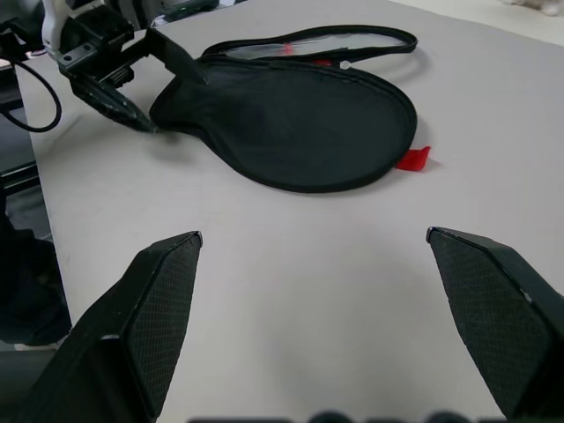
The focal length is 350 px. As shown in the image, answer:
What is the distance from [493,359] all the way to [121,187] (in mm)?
280

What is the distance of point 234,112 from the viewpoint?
1.123ft

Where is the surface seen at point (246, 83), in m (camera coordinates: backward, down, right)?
(-0.376, -0.139, -0.034)

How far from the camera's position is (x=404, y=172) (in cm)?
27.7

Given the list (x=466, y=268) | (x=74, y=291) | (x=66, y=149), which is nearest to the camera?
(x=466, y=268)

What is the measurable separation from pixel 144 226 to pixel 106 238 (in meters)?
0.028

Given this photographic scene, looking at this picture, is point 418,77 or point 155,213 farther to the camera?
point 418,77

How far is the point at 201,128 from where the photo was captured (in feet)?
1.082

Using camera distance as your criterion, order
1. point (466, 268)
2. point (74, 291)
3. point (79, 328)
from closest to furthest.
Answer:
point (79, 328) → point (466, 268) → point (74, 291)

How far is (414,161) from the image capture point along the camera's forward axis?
0.909ft

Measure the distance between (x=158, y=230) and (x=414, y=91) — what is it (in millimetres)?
291

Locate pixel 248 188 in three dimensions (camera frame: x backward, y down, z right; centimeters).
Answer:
(-27.4, -1.8, -2.3)

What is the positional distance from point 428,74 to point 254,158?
236 mm

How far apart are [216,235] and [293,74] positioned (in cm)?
22.4

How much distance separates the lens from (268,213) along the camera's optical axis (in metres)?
0.254

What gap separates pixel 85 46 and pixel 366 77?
0.259m

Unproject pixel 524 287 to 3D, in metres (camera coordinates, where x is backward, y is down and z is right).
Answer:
(-0.066, 0.015, 0.047)

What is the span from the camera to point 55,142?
342 mm

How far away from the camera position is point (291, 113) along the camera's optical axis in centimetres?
33.3

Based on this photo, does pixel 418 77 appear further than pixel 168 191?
Yes

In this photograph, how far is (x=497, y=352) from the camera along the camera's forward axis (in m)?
0.072

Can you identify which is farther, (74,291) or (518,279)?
(74,291)

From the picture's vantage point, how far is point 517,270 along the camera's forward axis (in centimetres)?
7.0
